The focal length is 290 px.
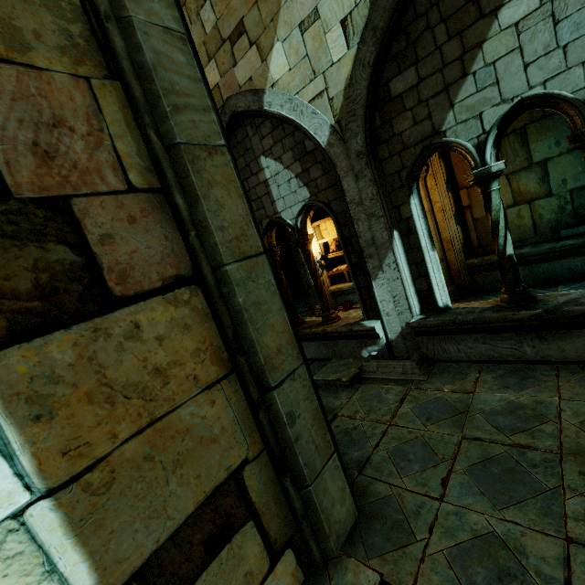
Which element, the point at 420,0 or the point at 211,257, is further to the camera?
the point at 420,0

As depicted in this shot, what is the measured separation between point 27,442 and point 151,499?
70 centimetres

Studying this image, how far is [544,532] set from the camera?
207 centimetres

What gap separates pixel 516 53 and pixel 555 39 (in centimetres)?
31

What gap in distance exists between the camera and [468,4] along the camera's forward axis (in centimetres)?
328

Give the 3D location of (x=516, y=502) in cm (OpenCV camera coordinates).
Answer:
(178, 166, 232)

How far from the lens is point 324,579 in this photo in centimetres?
224

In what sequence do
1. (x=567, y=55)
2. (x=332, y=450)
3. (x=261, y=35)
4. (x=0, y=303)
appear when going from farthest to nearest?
(x=261, y=35) → (x=567, y=55) → (x=332, y=450) → (x=0, y=303)

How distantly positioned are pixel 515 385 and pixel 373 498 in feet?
7.46

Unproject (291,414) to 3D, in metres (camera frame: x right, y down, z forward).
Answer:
(-0.01, 0.94, 2.26)

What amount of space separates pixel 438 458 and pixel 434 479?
26cm

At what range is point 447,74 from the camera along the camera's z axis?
142 inches

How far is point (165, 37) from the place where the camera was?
6.46 ft

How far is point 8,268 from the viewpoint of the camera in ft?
4.44

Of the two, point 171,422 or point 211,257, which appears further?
point 211,257

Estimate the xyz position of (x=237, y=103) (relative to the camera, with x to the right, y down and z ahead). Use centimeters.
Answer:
(-105, -359, 557)

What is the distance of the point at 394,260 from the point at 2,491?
15.2ft

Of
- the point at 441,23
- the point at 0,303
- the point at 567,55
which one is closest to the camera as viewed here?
the point at 0,303

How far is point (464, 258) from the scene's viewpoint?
6996 mm

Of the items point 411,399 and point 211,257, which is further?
point 411,399

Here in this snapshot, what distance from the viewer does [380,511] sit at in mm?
2631

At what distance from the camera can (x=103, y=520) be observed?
1.46 metres

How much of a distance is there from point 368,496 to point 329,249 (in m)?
7.92
